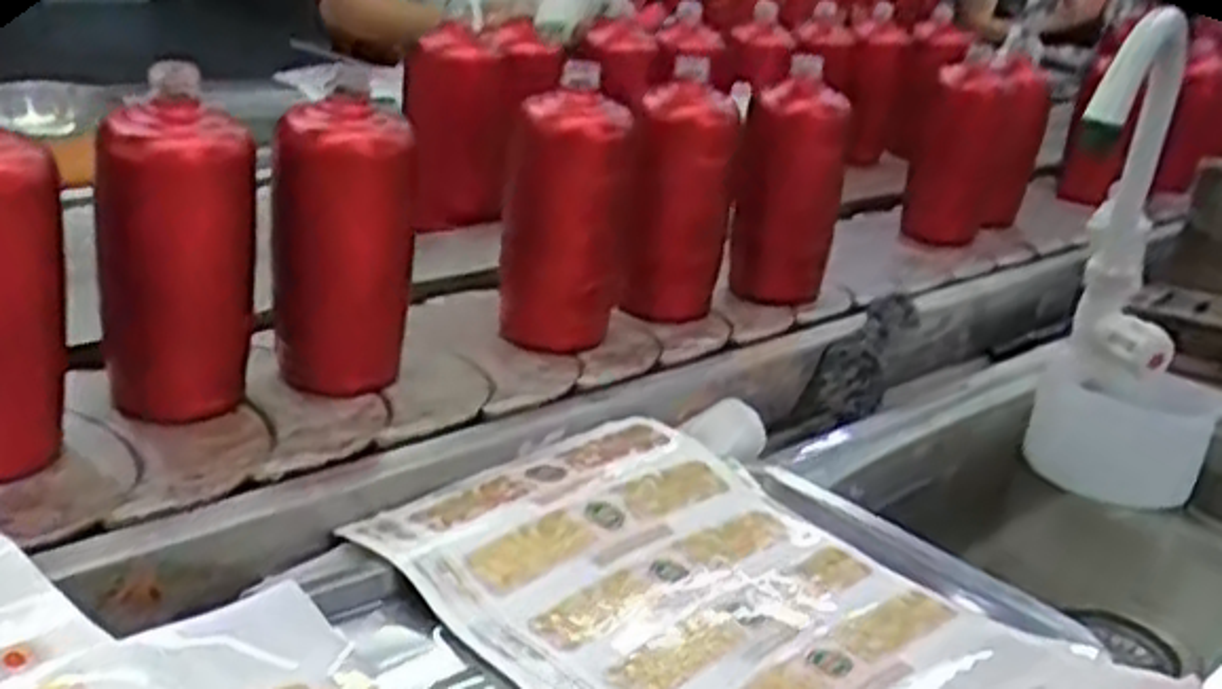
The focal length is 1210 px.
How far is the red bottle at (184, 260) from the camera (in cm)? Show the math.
Opposite edges: (174, 96), (174, 423)
Actual size ~ 18.5 cm
Size in the image = 423 - 96 = 327 px
Depth = focal length * actual size / size in the image = 1210 * 18.5 / 327 = 68.5 cm
